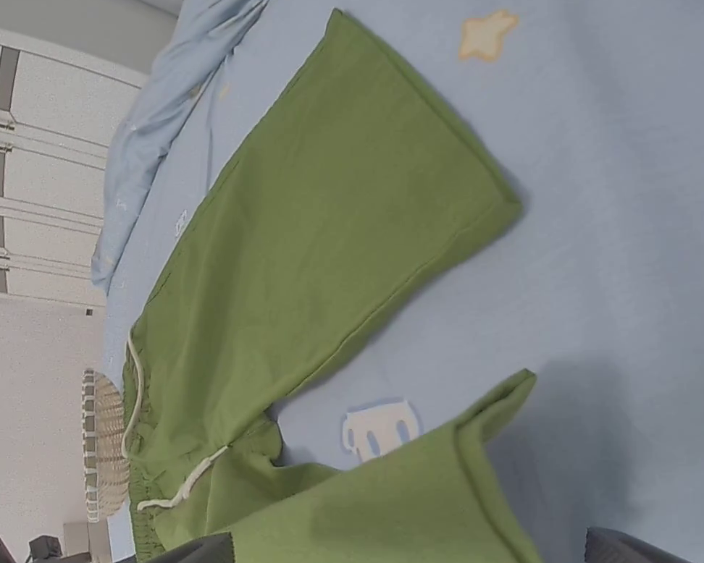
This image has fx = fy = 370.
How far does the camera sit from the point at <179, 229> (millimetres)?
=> Close to 488 millimetres.
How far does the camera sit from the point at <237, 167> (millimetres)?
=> Close to 307 millimetres.
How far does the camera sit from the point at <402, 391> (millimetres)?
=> Close to 155 millimetres.
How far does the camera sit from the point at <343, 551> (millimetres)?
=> Close to 96 millimetres.
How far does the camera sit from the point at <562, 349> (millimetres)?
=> Close to 104 millimetres.
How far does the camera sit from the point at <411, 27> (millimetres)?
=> Close to 206 millimetres.
